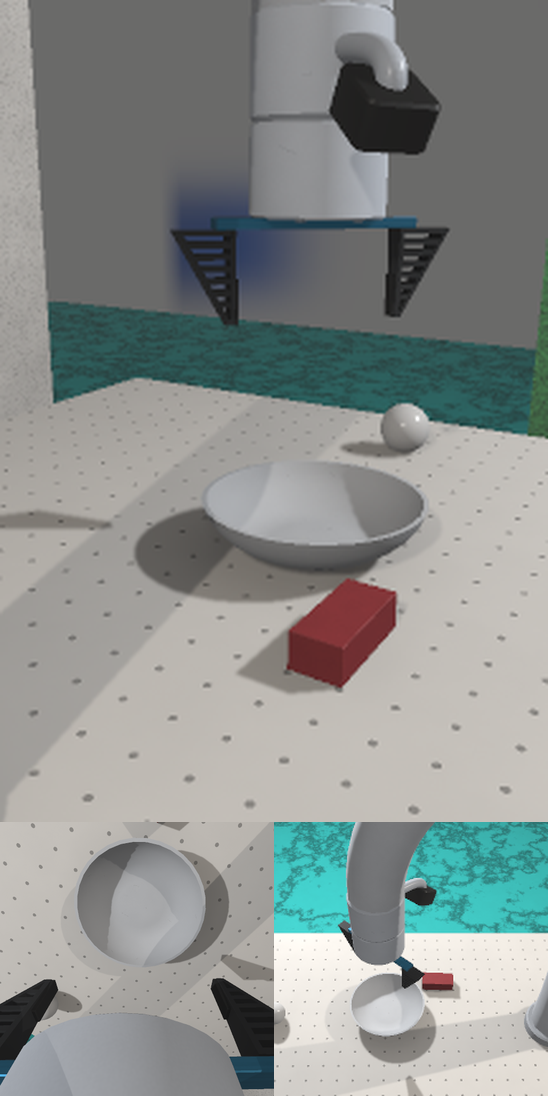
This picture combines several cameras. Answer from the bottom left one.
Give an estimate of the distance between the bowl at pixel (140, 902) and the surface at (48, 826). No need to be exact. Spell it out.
eleven centimetres

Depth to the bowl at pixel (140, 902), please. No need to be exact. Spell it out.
twenty-three centimetres

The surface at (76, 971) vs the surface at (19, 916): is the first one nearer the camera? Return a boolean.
false

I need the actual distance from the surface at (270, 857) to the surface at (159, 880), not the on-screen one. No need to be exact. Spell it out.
twelve centimetres

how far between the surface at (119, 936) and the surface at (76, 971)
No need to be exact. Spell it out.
nine centimetres

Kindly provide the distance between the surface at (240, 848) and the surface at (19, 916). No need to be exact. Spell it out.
twenty-six centimetres

